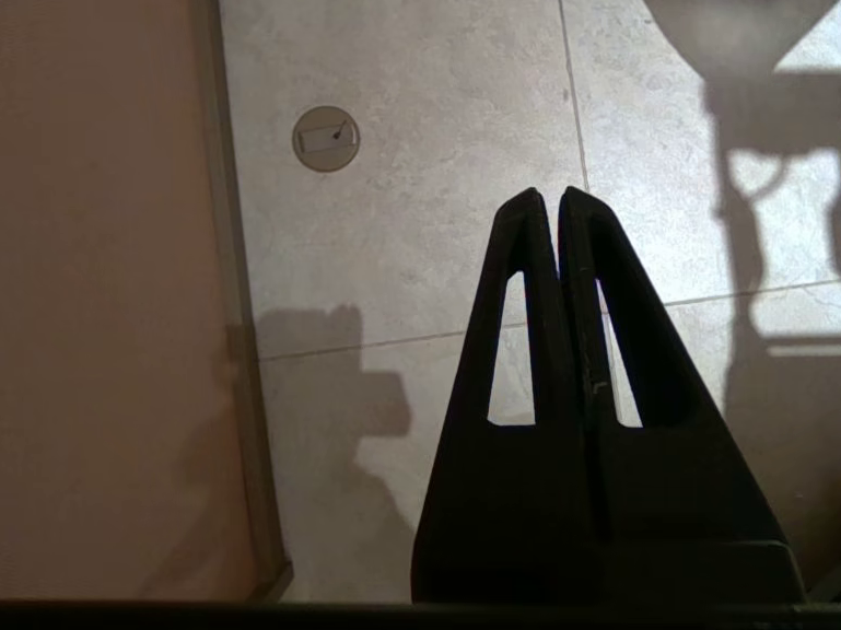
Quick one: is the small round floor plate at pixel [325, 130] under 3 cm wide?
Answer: no
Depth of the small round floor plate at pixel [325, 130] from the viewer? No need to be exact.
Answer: roughly 63 cm
